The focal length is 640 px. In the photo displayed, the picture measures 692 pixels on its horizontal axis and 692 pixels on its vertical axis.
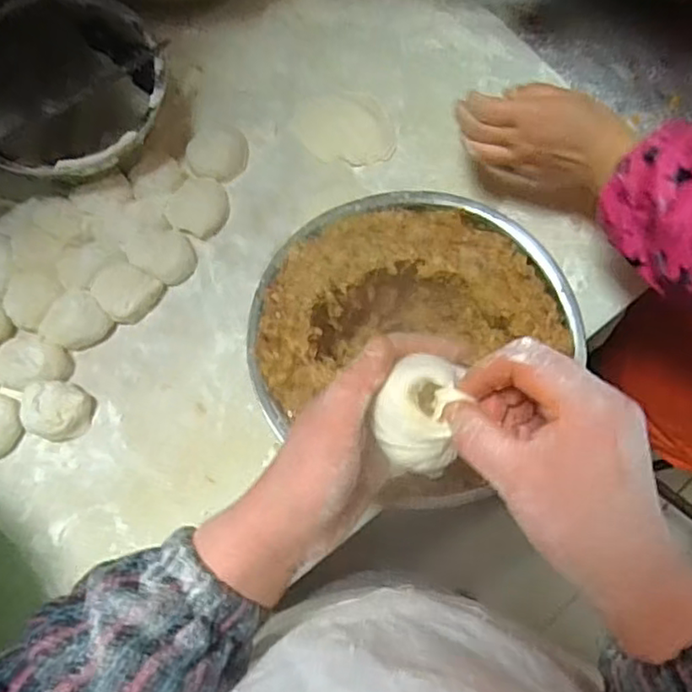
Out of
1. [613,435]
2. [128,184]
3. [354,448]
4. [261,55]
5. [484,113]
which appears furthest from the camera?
[261,55]

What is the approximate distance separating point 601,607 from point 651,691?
3.7 cm

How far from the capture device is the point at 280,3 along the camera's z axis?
719mm

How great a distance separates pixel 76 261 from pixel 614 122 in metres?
0.484

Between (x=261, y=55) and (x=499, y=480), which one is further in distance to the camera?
(x=261, y=55)

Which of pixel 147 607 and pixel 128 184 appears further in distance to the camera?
pixel 128 184

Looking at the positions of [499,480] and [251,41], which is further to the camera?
[251,41]

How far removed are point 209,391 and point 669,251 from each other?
393 mm

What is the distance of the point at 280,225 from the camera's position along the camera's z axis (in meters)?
0.632

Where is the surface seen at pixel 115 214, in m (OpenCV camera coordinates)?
(-0.215, -0.122, 0.601)

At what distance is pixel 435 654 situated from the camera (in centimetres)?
25.1

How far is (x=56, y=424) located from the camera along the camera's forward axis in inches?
21.59

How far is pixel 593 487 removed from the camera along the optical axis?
0.264 meters

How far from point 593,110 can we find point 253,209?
31.9cm

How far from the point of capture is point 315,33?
70.3cm

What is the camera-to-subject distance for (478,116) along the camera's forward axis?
543 millimetres

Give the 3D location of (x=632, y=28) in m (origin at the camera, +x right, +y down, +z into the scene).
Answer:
(0.330, -0.366, 0.741)

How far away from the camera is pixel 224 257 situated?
621mm

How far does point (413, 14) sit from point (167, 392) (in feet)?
1.605

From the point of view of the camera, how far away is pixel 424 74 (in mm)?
685

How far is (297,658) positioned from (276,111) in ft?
1.816

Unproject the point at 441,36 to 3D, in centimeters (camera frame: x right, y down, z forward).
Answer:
(10.4, -33.7, 70.2)

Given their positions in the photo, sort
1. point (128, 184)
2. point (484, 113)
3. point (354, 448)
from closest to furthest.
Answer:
1. point (354, 448)
2. point (484, 113)
3. point (128, 184)
